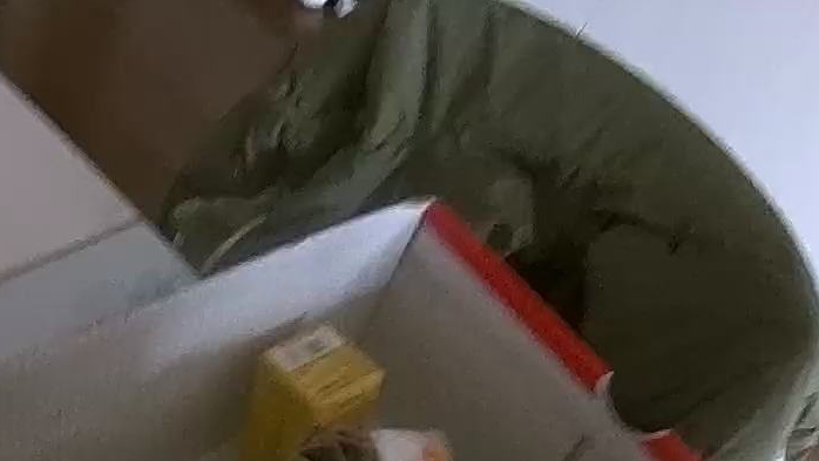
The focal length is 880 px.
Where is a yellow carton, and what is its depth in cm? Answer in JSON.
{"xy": [316, 384], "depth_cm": 29.2}
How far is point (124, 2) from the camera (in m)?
1.98
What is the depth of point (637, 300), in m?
0.61
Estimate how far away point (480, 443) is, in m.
0.34
